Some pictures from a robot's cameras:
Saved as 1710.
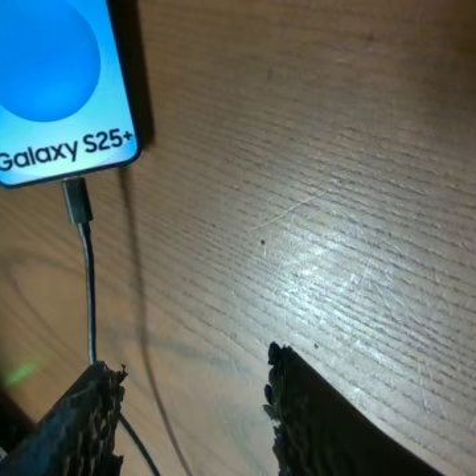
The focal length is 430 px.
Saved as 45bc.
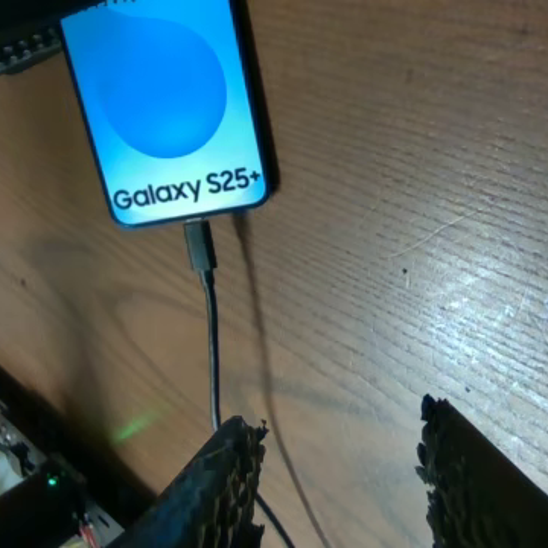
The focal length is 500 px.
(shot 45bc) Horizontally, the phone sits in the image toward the left.
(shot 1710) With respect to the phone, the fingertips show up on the right side of the frame.
